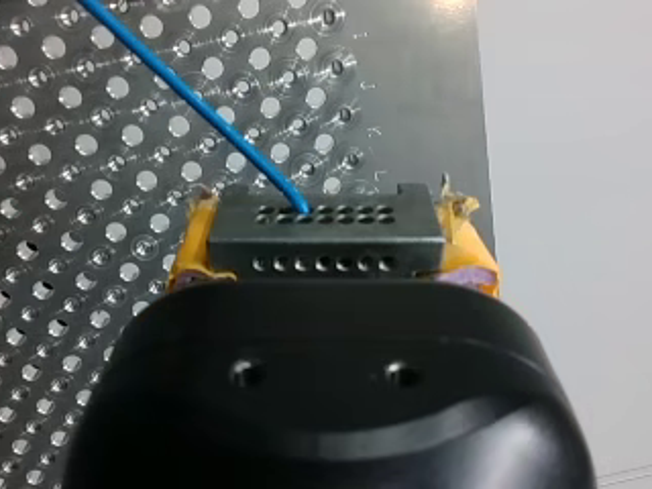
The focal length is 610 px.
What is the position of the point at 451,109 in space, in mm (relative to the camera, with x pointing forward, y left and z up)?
(274, -55, 60)

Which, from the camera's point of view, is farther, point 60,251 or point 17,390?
point 17,390

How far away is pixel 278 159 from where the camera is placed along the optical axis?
27.2cm

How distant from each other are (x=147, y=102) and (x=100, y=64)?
23 mm

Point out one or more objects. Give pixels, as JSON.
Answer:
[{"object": "cable", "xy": [198, 106]}, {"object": "connector", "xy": [324, 231]}]

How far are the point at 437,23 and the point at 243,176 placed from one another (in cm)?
10.5

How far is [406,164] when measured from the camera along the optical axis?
0.280 m

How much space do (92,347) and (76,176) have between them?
85 mm

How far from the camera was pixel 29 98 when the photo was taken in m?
0.251

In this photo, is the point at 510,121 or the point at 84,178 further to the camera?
the point at 510,121

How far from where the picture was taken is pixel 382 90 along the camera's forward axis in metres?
0.267

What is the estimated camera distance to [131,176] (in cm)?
26.7

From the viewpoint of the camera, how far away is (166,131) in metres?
0.262

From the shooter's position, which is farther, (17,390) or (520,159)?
(520,159)

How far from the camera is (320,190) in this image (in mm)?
280

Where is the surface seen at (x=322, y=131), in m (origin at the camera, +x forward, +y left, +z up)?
(0.270, 0.001, 0.050)

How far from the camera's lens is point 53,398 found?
0.299 meters

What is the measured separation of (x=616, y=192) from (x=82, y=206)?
0.993 ft
